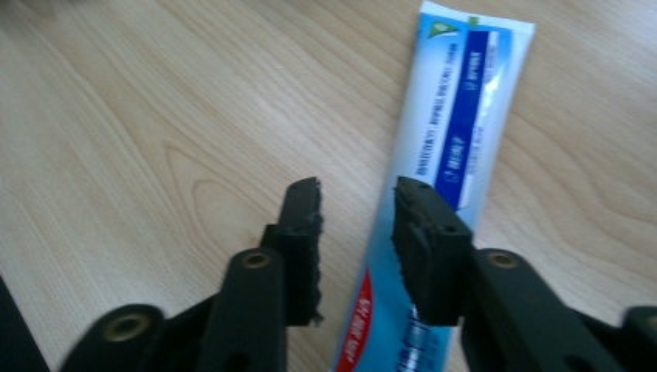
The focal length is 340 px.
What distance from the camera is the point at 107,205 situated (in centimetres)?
17.2

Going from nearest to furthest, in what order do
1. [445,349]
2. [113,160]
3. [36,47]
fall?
[445,349], [113,160], [36,47]

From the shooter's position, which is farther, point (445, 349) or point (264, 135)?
point (264, 135)

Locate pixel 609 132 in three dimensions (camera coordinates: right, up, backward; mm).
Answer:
(134, 25, -158)

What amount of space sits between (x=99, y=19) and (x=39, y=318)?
0.18m

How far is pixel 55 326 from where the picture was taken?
6.05 inches

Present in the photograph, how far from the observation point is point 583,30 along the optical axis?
0.586 feet

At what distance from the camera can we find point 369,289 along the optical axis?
0.432 feet

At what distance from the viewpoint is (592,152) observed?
156 millimetres

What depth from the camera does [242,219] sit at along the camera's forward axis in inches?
6.39

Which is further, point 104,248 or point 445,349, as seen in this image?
point 104,248

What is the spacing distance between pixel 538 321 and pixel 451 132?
0.10 m

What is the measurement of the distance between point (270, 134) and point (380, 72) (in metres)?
0.07

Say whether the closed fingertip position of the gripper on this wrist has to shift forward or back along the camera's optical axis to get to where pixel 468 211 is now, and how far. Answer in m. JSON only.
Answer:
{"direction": "forward", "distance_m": 0.026}

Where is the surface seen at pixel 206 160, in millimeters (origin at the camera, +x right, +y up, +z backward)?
(-63, 13, -175)

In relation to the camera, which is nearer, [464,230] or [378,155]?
[464,230]

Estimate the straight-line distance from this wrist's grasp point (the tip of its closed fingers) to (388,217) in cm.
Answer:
2.8

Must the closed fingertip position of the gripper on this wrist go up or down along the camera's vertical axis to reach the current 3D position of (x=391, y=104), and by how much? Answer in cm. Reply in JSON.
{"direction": "up", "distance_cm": 4.9}

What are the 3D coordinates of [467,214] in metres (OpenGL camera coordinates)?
(0.057, -0.012, -0.138)

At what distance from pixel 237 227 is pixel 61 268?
89 mm

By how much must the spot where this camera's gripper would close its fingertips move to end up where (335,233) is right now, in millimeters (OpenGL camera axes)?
(-5, -15, -43)

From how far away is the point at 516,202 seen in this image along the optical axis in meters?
0.15

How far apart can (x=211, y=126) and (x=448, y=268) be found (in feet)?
0.49

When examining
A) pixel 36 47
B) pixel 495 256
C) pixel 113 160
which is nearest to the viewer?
pixel 495 256

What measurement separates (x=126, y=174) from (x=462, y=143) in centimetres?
16.7

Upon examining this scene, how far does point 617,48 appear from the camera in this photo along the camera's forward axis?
173 mm

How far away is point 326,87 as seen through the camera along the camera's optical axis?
0.600 feet
